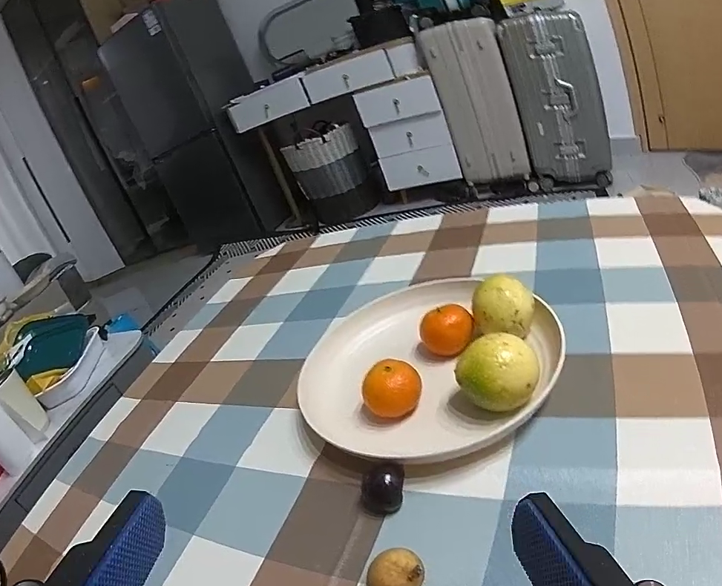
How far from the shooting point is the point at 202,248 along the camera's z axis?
2.52 meters

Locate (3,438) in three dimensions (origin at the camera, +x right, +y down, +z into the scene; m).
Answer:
(-0.613, 0.219, 0.572)

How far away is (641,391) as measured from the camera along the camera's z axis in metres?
0.26

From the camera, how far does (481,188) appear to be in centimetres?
188.0

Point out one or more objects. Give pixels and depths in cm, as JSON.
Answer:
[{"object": "table stand suitcases", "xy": [552, 92], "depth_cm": 152.5}, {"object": "cream plate", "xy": [340, 337], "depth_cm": 38.8}, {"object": "cluttered side counter", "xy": [20, 381], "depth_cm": 64.6}, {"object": "fridge", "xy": [177, 113], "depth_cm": 205.5}]

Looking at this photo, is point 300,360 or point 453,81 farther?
point 453,81

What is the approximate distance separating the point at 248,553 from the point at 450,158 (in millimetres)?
1836

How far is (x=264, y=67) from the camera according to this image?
2298mm

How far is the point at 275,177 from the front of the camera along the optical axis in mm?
2359

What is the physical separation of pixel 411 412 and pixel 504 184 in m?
1.73

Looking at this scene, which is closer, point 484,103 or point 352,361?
point 352,361

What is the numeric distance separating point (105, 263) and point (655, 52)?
3642mm

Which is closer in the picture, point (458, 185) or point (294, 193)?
point (458, 185)

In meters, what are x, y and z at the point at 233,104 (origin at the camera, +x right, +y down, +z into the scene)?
(-0.581, -0.917, 1.977)

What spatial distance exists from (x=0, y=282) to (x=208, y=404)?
1.42 m

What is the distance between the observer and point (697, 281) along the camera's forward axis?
1.079 ft

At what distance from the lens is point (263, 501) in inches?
10.97

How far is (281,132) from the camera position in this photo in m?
2.37
